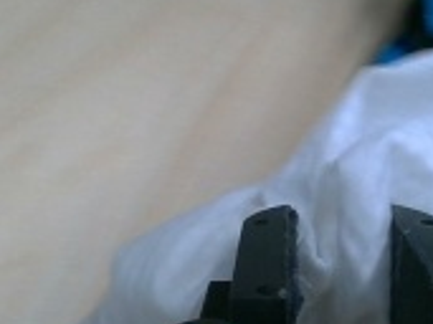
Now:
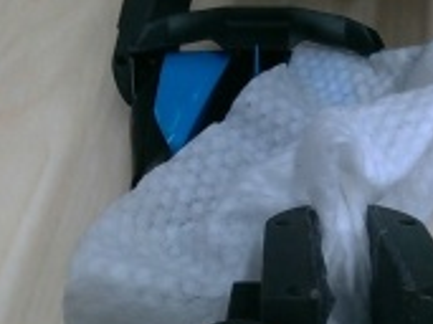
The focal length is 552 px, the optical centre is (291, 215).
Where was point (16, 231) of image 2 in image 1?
[206, 65]
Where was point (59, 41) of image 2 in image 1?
out of view
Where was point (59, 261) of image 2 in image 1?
[238, 94]
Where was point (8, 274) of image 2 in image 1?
[195, 91]
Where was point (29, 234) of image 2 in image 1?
[216, 70]
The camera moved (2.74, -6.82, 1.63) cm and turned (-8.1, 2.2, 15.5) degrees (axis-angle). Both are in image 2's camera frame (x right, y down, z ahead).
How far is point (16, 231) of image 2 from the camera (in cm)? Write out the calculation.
Same point in image 1: (206, 65)
Lens distortion: small
Corrected for the turn = (206, 65) rotated by (8.1, -2.2, -15.5) degrees = (130, 10)
Shift in y = 10 - 231 = -221 px
Pixels from centre = 10 - 215 = -205 px
Depth = (focal length * move down - pixels from centre * move ahead) / shift = (552 * (-6.82) - (-205) * 1.63) / (-221) = (-3764.64 - (-334.15)) / (-221) = -3430.49 / (-221) = 15.5 cm
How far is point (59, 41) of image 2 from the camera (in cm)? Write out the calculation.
Same point in image 1: out of view, so can't triangulate
Depth by eye ≈ 18.7 cm
